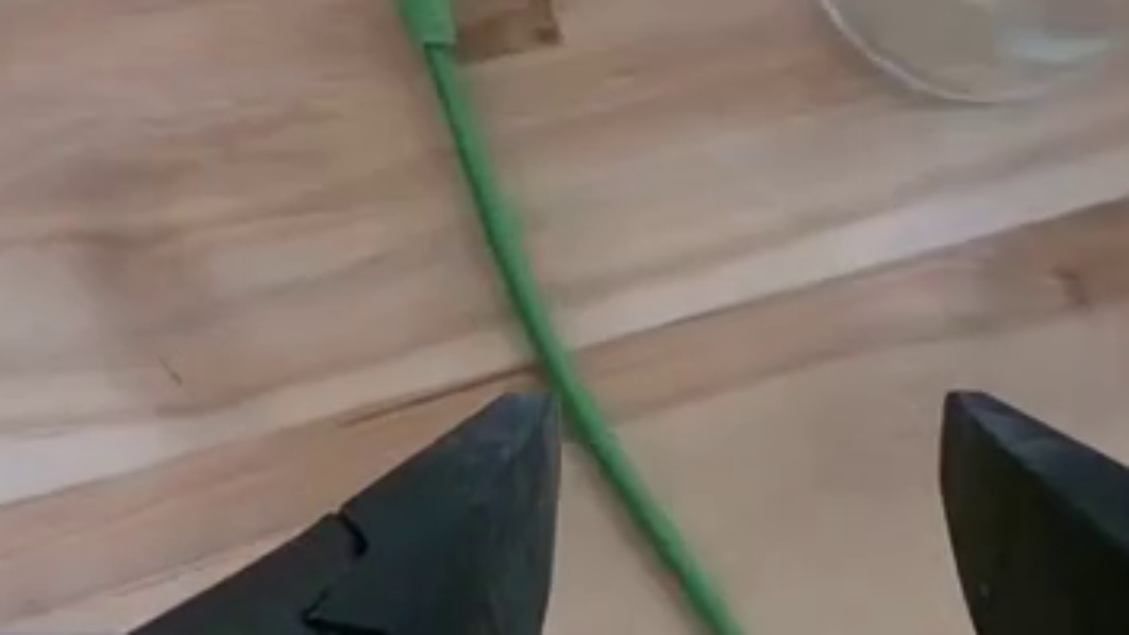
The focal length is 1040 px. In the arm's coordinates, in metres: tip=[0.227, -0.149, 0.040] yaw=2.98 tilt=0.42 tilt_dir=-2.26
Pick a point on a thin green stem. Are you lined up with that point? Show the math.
Thin green stem: pixel (556, 362)
Going straight down, the gripper lands at: (672, 391)
Error right in the picture ~ -0.017 m
Error up in the picture ~ 0.004 m
Picture right, in the arm's axes = (cos(yaw), sin(yaw)) = (cos(2.98), sin(2.98)) = (-0.987, 0.161)
Picture up, in the arm's axes = (-sin(yaw), cos(yaw)) = (-0.161, -0.987)
Move = error right * picture right + error up * picture up = -0.017 * (-0.987, 0.161) + 0.004 * (-0.161, -0.987) = (0.016, -0.007) m
Goal = tip + move = (0.227, -0.149) + (0.016, -0.007) = (0.243, -0.156) m
Length of the move = sqrt(0.016**2 + (-0.007)**2) = 0.017 m
Lined up (within 0.02 m)? 0.017 < 0.02, so yes
